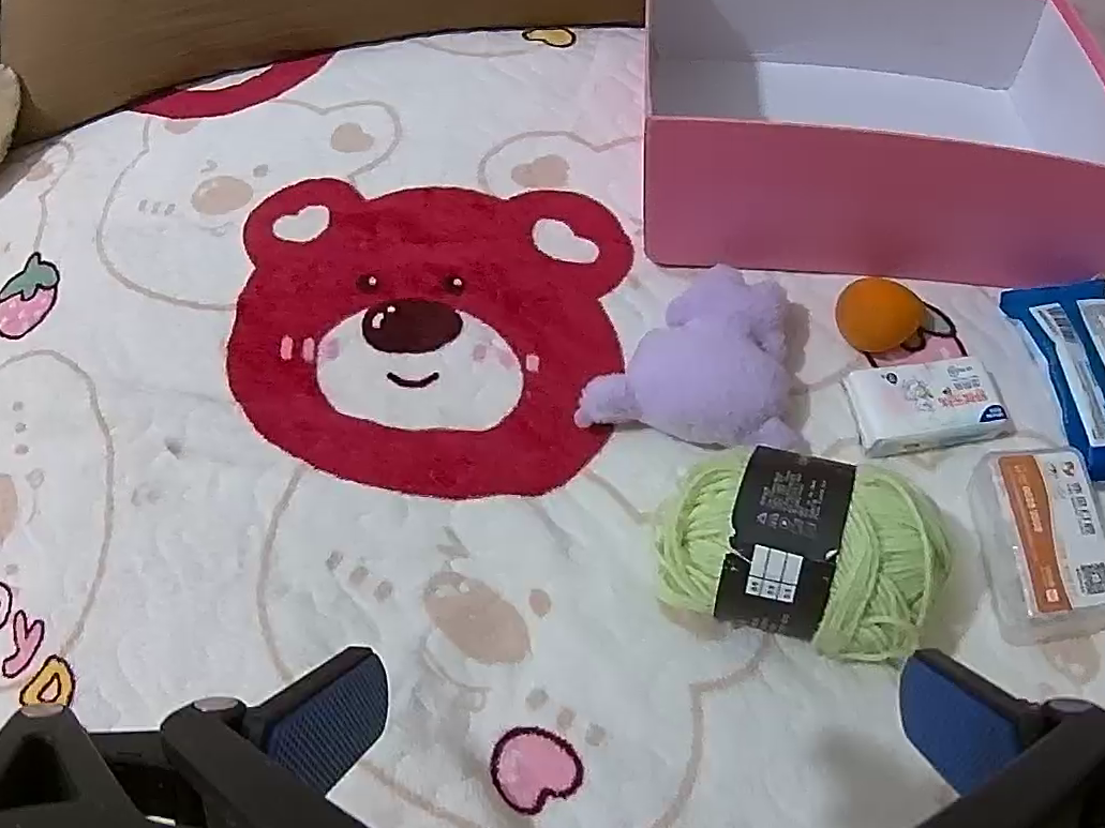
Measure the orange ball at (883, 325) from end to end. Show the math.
Actual span ~ 4.1 cm
Opposite edges: (870, 277), (891, 353)
Span in the image = sqrt((891 - 870)**2 + (353 - 277)**2) = 79 px
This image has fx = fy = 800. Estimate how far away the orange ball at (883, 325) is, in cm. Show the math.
Distance from the camera = focal length * actual span / span in the image = 800 * 4.1 / 79 = 41.5 cm
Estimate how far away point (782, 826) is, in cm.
29.9
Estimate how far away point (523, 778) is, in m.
0.31
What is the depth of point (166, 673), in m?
0.32
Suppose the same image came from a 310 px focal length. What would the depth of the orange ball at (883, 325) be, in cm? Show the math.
Distance from the camera = focal length * actual span / span in the image = 310 * 4.1 / 79 = 16.1 cm
